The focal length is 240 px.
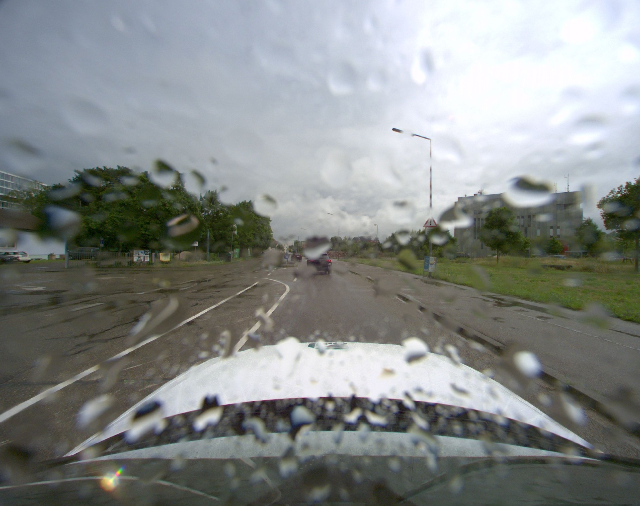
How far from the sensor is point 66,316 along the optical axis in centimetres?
610

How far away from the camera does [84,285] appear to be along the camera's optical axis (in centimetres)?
1208

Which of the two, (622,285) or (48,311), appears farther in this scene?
(622,285)

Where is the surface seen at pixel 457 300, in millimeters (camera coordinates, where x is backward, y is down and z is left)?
(-7293, 1472, -4051)

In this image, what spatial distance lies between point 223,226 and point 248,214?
2368 centimetres

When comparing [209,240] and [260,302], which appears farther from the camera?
[209,240]

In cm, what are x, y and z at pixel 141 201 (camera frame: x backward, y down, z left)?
(-2278, -473, 1739)

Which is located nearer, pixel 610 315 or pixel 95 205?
pixel 610 315

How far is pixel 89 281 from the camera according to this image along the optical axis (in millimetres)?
13993

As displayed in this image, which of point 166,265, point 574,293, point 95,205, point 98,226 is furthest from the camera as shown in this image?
point 95,205

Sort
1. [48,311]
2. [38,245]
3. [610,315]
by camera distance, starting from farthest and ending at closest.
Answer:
1. [38,245]
2. [48,311]
3. [610,315]

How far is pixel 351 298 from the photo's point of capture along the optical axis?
8.13m

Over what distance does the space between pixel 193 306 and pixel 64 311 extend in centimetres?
336

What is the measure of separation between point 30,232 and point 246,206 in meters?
33.2

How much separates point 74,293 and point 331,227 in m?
36.0

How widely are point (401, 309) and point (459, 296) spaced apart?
9.32ft

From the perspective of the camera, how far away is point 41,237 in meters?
36.5

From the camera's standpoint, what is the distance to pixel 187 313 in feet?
20.4

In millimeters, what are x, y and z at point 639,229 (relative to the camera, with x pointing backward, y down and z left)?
(-16079, -1474, -21119)

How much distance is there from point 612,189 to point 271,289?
2530 cm

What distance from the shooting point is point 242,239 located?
40.1 metres

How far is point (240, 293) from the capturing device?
9408 mm

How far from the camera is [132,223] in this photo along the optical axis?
2074cm
